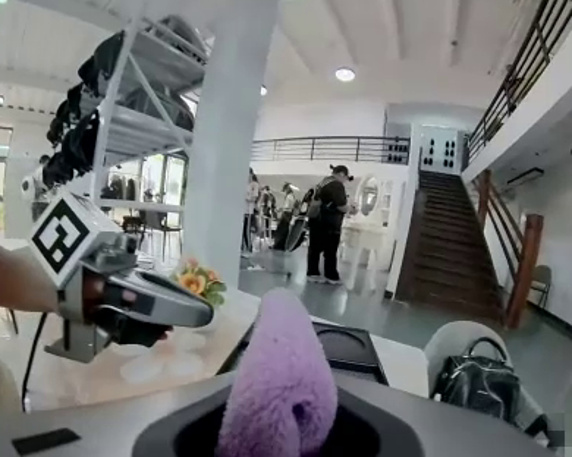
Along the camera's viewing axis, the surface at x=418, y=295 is 2.33 meters out.
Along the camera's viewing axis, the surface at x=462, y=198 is 3.87 meters out.
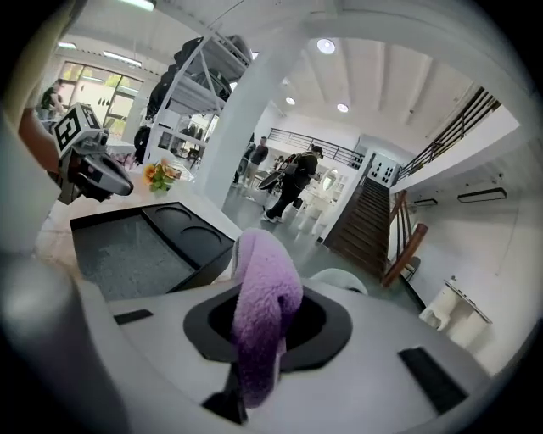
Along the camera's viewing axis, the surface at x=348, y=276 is 0.48 meters out.
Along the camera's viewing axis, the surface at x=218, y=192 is 1.08 meters out.
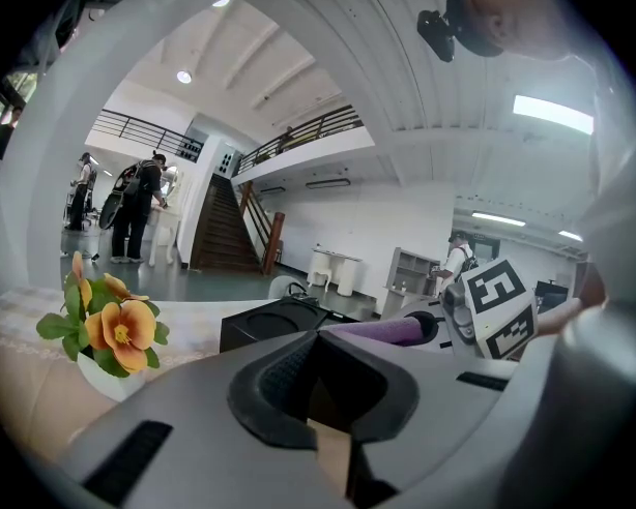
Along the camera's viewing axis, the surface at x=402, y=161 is 2.21 meters out.
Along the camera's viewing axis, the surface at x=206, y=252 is 2.35 meters out.
